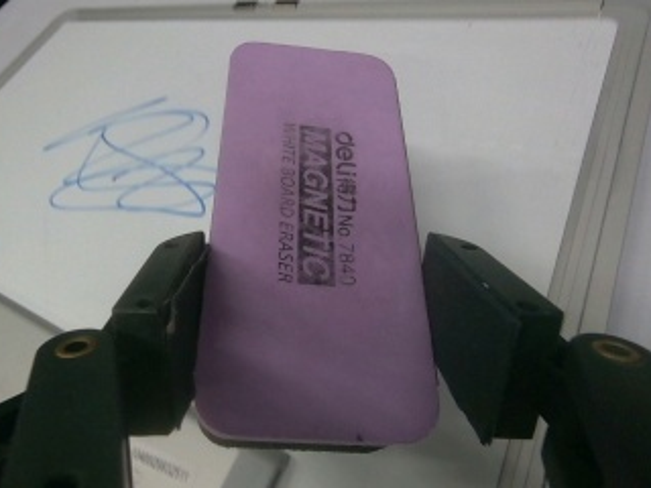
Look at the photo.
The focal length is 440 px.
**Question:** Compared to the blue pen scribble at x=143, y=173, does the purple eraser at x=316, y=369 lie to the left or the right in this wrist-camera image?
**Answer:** Right.

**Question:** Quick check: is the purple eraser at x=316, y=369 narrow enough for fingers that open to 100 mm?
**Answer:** Yes.

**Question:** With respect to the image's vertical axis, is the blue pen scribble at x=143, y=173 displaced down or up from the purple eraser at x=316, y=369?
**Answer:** Up.

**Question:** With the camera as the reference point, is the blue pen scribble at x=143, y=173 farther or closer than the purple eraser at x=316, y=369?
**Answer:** Farther.

